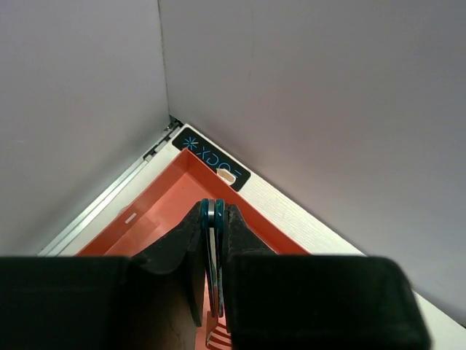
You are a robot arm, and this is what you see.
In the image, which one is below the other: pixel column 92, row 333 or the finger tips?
Pixel column 92, row 333.
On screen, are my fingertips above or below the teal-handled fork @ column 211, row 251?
Above.
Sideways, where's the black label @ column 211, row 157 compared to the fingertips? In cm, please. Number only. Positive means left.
1.8
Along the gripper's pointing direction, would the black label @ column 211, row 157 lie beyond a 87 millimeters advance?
Yes.
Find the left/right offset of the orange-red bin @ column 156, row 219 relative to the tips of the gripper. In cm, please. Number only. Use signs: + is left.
8.0
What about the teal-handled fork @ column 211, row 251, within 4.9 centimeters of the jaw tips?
Yes.
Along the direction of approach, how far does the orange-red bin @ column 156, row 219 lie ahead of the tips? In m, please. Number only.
0.097
